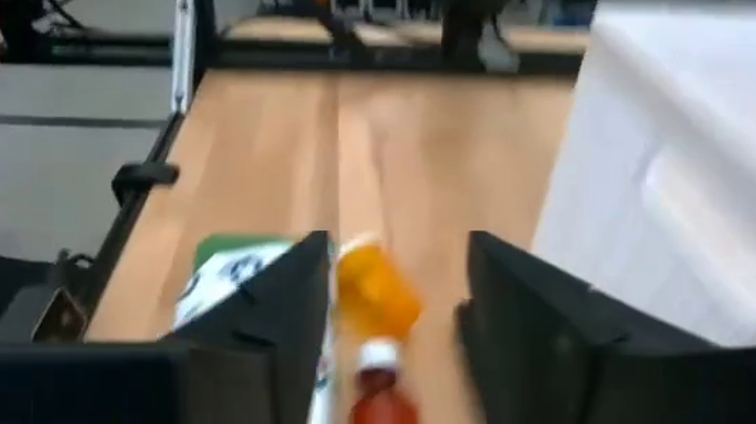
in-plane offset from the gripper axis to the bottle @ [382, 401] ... right 0.7 centimeters, down 17.0 centimeters
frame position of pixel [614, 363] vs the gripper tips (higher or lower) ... lower
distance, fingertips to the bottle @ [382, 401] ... 20.4 centimeters
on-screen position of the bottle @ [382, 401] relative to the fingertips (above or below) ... below
